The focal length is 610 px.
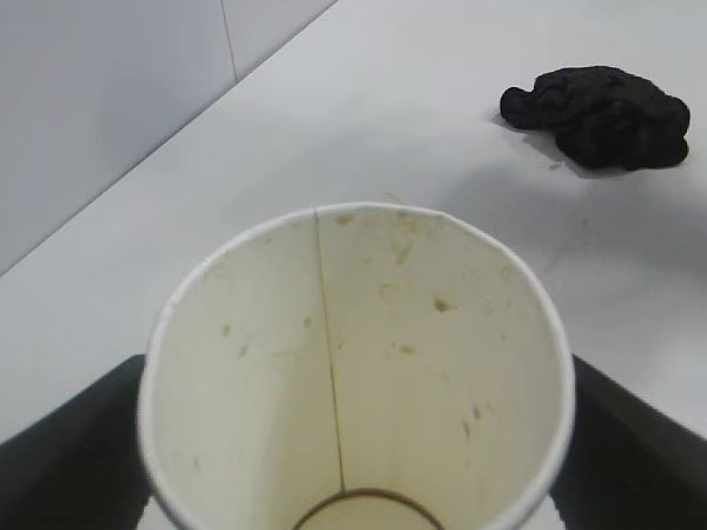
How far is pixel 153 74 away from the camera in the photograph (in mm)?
427

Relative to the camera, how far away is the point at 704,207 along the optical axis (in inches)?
14.26

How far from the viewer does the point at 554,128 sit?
406 mm

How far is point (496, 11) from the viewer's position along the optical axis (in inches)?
21.96

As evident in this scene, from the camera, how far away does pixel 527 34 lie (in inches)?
20.44

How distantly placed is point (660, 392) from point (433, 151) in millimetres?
209

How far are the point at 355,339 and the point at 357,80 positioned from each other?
0.391m

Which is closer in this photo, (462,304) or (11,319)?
(462,304)

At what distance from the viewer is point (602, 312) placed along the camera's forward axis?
0.318m

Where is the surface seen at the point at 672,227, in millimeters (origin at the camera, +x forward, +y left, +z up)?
(354, -185, 22)

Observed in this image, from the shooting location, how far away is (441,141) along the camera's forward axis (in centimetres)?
42.4

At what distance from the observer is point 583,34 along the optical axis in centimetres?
51.1

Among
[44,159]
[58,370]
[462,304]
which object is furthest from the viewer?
[44,159]

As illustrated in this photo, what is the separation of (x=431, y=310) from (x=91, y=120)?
13.41 inches

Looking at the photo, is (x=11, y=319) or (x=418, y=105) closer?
(x=11, y=319)

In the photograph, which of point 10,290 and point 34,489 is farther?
point 10,290

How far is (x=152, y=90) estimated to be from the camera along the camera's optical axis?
0.430 meters

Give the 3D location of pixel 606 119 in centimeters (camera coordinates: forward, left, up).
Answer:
(38.1, -15.9, 9.1)

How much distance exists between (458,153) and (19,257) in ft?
0.941

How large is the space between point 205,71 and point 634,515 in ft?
1.494

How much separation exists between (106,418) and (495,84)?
1.421 feet

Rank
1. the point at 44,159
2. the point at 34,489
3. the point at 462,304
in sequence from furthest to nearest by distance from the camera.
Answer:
1. the point at 44,159
2. the point at 462,304
3. the point at 34,489

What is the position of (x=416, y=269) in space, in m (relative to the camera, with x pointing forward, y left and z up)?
(0.122, -0.013, -0.001)
